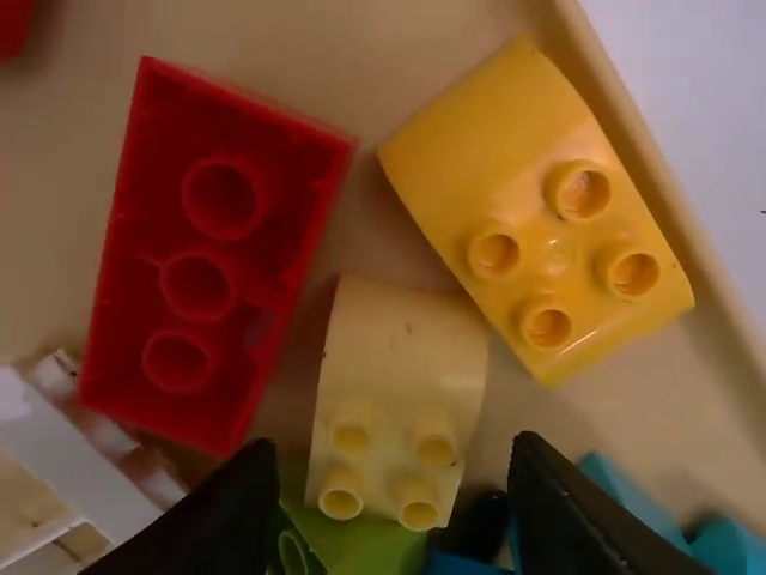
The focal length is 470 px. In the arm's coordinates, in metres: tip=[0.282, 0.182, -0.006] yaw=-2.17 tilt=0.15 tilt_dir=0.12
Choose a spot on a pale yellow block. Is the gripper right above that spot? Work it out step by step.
Pale yellow block: pixel (401, 342)
Where the gripper would land: (396, 456)
Offset right in the image ≈ 0.001 m
Offset up in the image ≈ 0.025 m
Image right, in the arm's axes = (cos(yaw), sin(yaw)) = (cos(-2.17), sin(-2.17)) = (-0.564, -0.826)
Image up, in the arm's axes = (-sin(yaw), cos(yaw)) = (0.826, -0.564)
Move = offset right × image right + offset up × image up = 0.001 × (-0.564, -0.826) + 0.025 × (0.826, -0.564) = (0.020, -0.015) m
New position = tip + move = (0.282, 0.182) + (0.020, -0.015) = (0.302, 0.167) m
Distance to move = √(0.020² + (-0.015)²) = 0.025 m
Lined up (within 0.02 m)? 0.025 ≥ 0.02, so no
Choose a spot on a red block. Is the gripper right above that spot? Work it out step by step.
Red block: pixel (281, 168)
Where the gripper would land: (396, 456)
Offset right in the image ≈ -0.019 m
Offset up in the image ≈ 0.057 m
Image right, in the arm's axes = (cos(yaw), sin(yaw)) = (cos(-2.17), sin(-2.17)) = (-0.564, -0.826)
Image up, in the arm's axes = (-sin(yaw), cos(yaw)) = (0.826, -0.564)
Move = offset right × image right + offset up × image up = -0.019 × (-0.564, -0.826) + 0.057 × (0.826, -0.564) = (0.058, -0.016) m
New position = tip + move = (0.282, 0.182) + (0.058, -0.016) = (0.340, 0.166) m
Distance to move = √(0.058² + (-0.016)²) = 0.060 m
Lined up (within 0.02 m)? 0.060 ≥ 0.02, so no
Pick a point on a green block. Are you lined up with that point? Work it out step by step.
Green block: pixel (360, 545)
Where the gripper would land: (396, 456)
Offset right in the image ≈ -0.008 m
Offset up in the image ≈ -0.021 m
Image right, in the arm's axes = (cos(yaw), sin(yaw)) = (cos(-2.17), sin(-2.17)) = (-0.564, -0.826)
Image up, in the arm's axes = (-sin(yaw), cos(yaw)) = (0.826, -0.564)
Move = offset right × image right + offset up × image up = -0.008 × (-0.564, -0.826) + (-0.021) × (0.826, -0.564) = (-0.013, 0.018) m
New position = tip + move = (0.282, 0.182) + (-0.013, 0.018) = (0.269, 0.200) m
Distance to move = √((-0.013)² + 0.018²) = 0.022 m
Lined up (within 0.02 m)? 0.022 ≥ 0.02, so no
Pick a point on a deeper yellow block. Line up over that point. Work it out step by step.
Deeper yellow block: pixel (539, 204)
Where the gripper would land: (396, 456)
Offset right in the image ≈ 0.024 m
Offset up in the image ≈ 0.052 m
Image right, in the arm's axes = (cos(yaw), sin(yaw)) = (cos(-2.17), sin(-2.17)) = (-0.564, -0.826)
Image up, in the arm's axes = (-sin(yaw), cos(yaw)) = (0.826, -0.564)
Move = offset right × image right + offset up × image up = 0.024 × (-0.564, -0.826) + 0.052 × (0.826, -0.564) = (0.029, -0.049) m
New position = tip + move = (0.282, 0.182) + (0.029, -0.049) = (0.311, 0.133) m
Distance to move = √(0.029² + (-0.049)²) = 0.057 m
Lined up before moving (within 0.02 m)? 0.057 ≥ 0.02, so no
